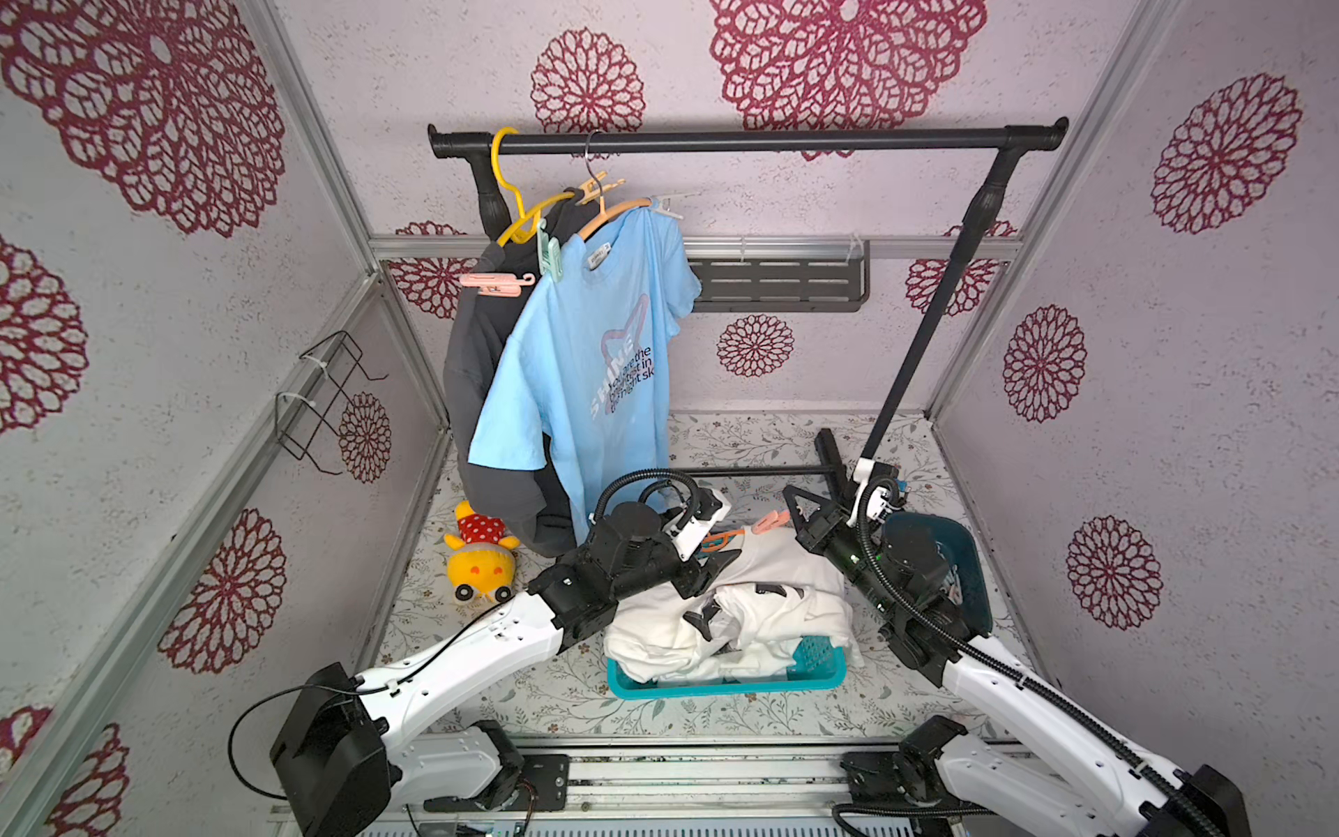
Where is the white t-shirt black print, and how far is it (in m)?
(779, 589), 0.797 m
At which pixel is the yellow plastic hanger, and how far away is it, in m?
(528, 224), 0.621 m
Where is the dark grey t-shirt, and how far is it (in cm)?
(528, 514), 73.3 cm
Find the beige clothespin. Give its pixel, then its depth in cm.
(589, 190), 69.2 cm
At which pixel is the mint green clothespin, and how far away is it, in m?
(549, 247), 0.498 m
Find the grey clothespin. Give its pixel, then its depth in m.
(665, 206), 0.688 m
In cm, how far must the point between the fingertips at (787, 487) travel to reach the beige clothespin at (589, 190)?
48.5
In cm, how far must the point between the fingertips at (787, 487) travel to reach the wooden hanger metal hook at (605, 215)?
42.2
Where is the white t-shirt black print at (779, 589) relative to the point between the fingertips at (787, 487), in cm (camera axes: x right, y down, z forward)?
0.3, 15.9, 6.3
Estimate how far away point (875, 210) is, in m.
0.916
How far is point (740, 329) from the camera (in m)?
1.116
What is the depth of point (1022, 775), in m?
0.561
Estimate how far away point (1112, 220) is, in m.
0.789
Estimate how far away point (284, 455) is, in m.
0.708
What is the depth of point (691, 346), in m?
1.142
